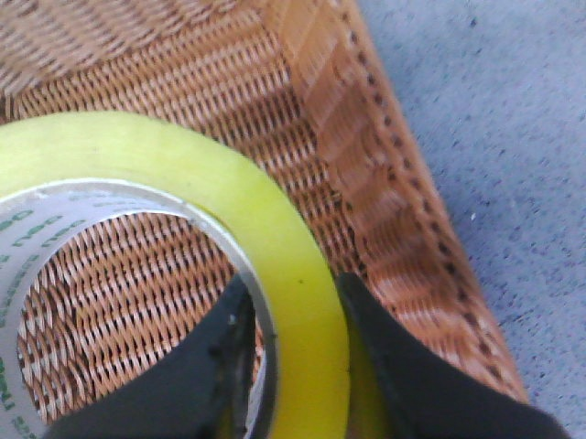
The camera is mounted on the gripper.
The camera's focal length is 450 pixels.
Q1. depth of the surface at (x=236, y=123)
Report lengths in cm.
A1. 27.3

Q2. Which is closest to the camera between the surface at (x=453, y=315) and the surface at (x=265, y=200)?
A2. surface at (x=265, y=200)

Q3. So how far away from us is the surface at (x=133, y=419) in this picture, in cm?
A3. 5.5

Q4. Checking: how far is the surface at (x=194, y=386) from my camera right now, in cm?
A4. 6.7

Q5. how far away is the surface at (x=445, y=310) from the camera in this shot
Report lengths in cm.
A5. 21.0

